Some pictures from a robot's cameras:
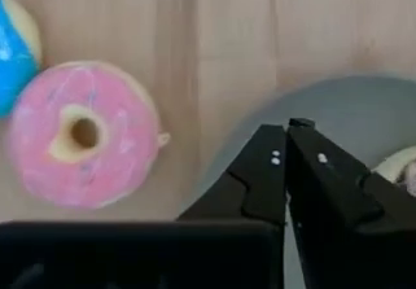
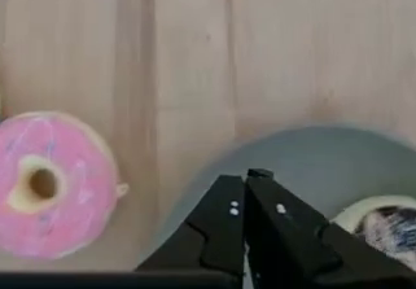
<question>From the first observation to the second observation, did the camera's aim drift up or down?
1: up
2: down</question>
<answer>1</answer>
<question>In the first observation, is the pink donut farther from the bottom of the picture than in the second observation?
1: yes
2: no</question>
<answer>1</answer>
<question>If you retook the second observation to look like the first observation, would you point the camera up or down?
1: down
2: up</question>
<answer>1</answer>
